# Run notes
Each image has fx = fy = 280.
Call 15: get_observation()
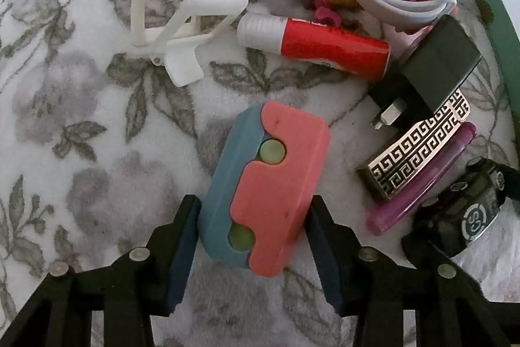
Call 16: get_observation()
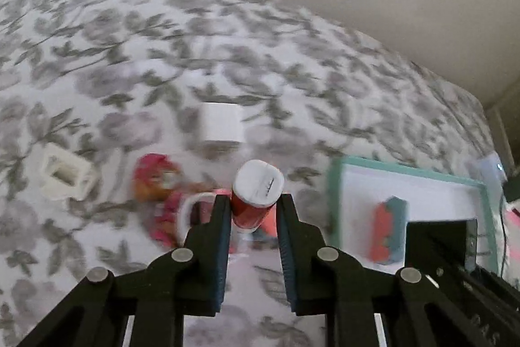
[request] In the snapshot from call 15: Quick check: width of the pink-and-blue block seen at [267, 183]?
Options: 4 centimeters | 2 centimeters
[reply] 4 centimeters
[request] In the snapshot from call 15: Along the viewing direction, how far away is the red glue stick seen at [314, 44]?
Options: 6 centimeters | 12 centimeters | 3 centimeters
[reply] 12 centimeters
